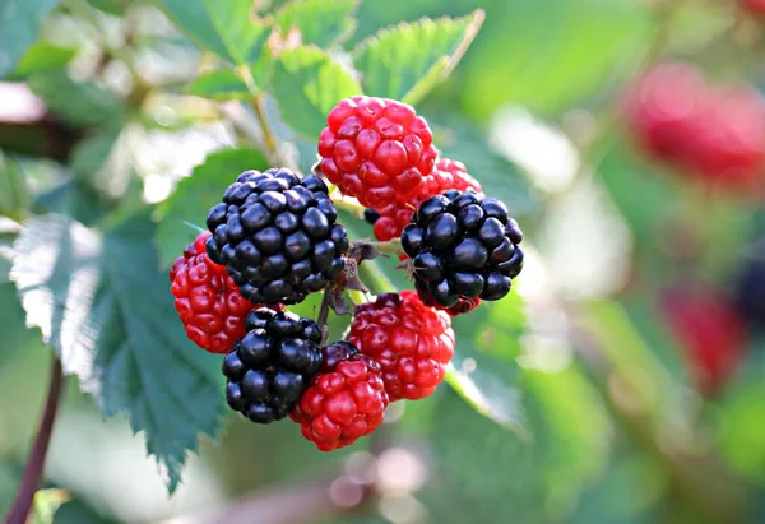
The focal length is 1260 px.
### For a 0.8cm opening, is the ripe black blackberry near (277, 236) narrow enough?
No

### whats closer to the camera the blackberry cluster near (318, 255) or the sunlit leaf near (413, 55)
blackberry cluster

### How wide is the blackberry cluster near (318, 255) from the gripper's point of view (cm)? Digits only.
4.7

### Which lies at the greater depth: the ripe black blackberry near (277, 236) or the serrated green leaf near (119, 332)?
serrated green leaf

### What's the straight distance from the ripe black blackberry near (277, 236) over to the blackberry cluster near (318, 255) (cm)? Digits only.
0.6

